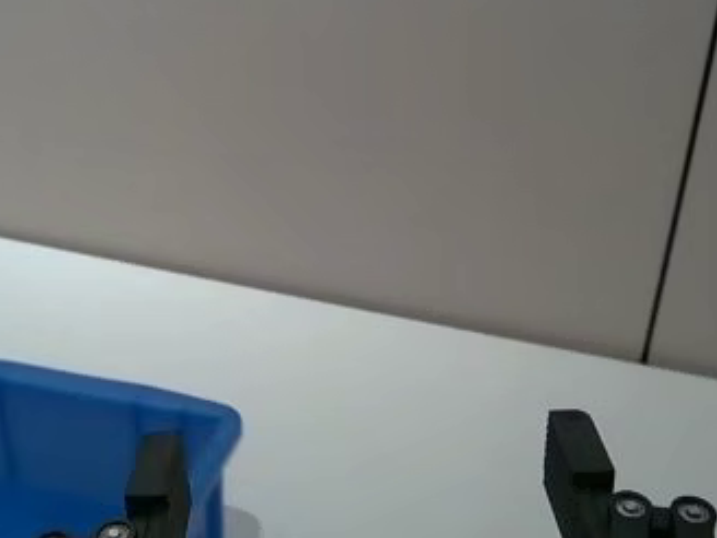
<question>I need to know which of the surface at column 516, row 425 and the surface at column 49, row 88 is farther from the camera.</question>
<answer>surface at column 49, row 88</answer>
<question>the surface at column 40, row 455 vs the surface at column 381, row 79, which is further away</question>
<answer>surface at column 381, row 79</answer>
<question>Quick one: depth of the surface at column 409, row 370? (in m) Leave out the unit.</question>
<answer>0.555</answer>
